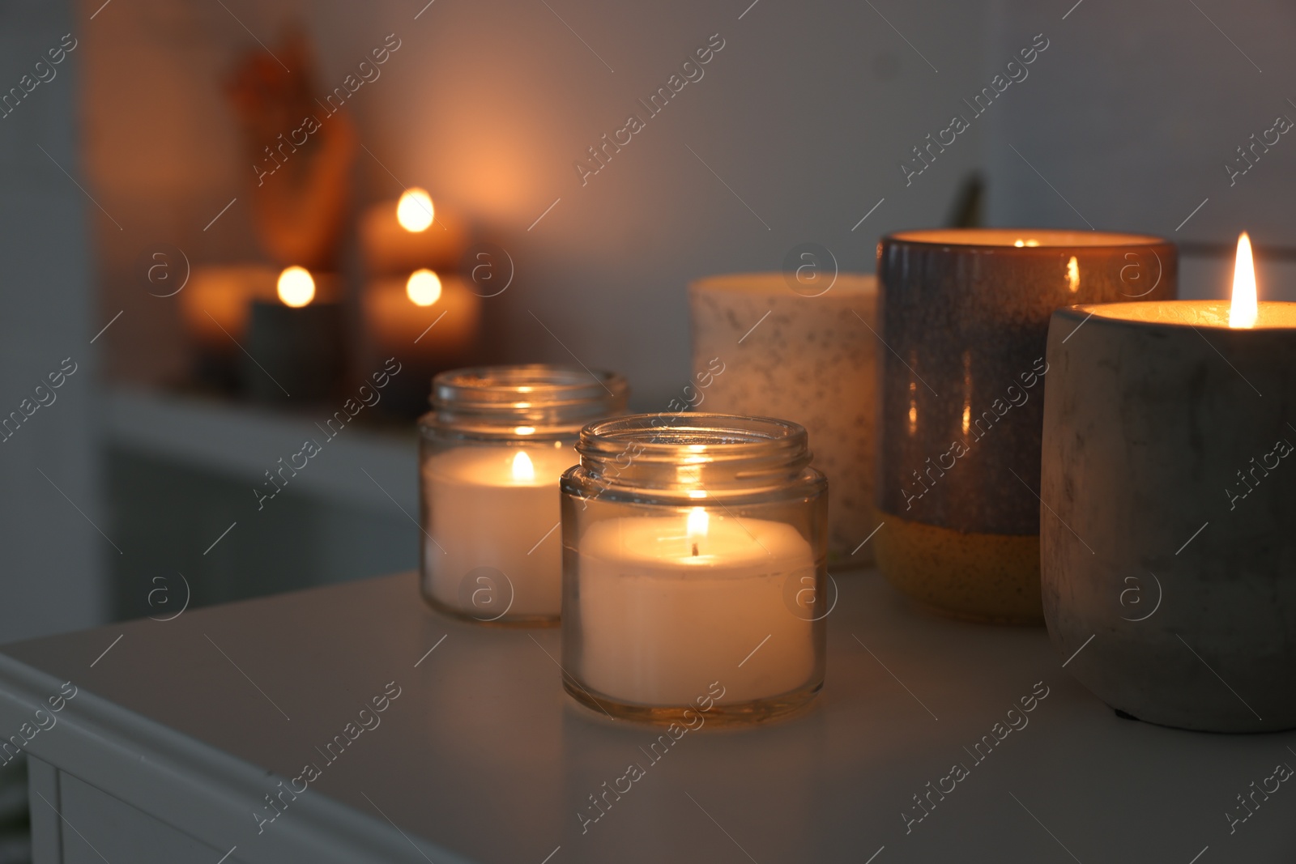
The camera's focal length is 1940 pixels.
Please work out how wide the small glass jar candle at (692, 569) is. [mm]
About 60 millimeters

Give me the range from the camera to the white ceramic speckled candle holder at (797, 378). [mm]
About 546 millimeters

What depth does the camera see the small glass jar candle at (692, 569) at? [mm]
About 439 millimeters

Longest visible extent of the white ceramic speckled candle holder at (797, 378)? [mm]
About 89 millimeters

